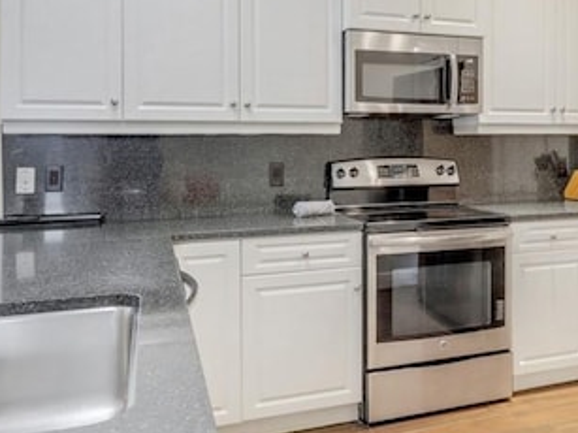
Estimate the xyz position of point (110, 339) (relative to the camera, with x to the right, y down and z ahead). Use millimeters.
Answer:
(-351, 246, 1387)

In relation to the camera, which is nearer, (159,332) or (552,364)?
(159,332)

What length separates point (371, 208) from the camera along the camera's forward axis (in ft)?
10.7

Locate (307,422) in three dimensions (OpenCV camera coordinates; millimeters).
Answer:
(98, 896, 2859)

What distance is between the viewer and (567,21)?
3.25m

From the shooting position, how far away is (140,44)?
2.76 meters

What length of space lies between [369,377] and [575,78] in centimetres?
198

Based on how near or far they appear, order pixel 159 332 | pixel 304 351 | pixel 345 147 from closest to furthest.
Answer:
pixel 159 332, pixel 304 351, pixel 345 147

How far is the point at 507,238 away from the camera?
2.87m

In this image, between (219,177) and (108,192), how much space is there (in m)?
0.49

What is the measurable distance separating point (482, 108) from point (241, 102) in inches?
48.7

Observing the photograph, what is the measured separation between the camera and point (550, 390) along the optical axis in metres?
3.08

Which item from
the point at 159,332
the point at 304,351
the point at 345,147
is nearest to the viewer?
the point at 159,332

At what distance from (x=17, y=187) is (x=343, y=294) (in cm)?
148

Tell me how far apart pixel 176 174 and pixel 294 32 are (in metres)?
0.87

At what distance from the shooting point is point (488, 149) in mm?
3469

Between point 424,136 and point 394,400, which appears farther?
point 424,136

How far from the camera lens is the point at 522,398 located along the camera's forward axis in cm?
301

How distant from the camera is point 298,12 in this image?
9.47 feet

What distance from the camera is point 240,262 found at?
267cm

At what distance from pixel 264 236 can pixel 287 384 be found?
2.10 ft

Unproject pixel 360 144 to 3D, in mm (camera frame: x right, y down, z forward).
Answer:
(381, -381, 3286)
